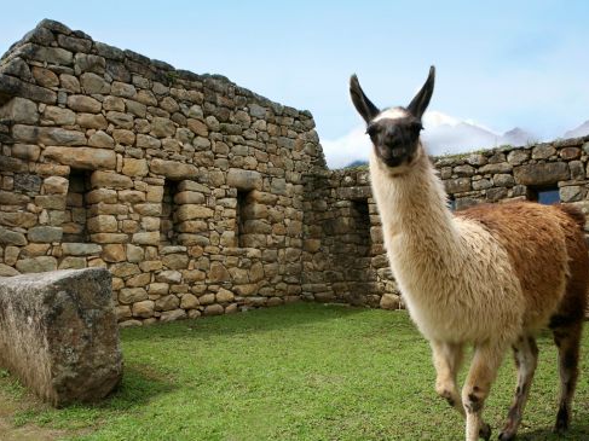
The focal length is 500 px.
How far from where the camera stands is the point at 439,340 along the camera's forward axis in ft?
9.45

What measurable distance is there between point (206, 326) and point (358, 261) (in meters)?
3.62

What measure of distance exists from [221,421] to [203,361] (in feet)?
6.10

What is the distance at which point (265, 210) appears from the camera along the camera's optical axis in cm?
991

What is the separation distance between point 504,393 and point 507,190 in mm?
4652

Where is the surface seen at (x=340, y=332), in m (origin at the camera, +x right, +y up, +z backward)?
(0.65, -1.59, -7.09)

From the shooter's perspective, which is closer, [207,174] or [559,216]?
[559,216]

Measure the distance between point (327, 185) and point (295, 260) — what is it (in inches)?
67.2

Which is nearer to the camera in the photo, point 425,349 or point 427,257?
point 427,257

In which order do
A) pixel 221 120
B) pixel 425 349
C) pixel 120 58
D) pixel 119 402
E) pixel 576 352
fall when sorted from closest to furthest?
pixel 576 352
pixel 119 402
pixel 425 349
pixel 120 58
pixel 221 120

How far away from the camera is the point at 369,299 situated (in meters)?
9.73

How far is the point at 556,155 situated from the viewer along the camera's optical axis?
7.53 m

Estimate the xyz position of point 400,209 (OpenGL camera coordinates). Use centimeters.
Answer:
(59, 6, -278)

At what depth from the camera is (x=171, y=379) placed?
4755mm

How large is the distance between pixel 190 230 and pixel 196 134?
66.4 inches

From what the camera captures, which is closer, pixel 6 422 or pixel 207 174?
pixel 6 422

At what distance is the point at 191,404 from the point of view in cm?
401

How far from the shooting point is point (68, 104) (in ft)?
23.4

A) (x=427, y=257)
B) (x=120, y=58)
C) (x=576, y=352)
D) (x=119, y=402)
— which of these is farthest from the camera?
(x=120, y=58)

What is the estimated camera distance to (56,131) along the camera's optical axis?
6.98m

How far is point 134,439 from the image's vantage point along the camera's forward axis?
3.33 meters

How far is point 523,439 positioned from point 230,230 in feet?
22.0

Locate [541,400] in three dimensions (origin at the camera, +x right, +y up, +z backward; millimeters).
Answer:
(1918, -1401, -3876)
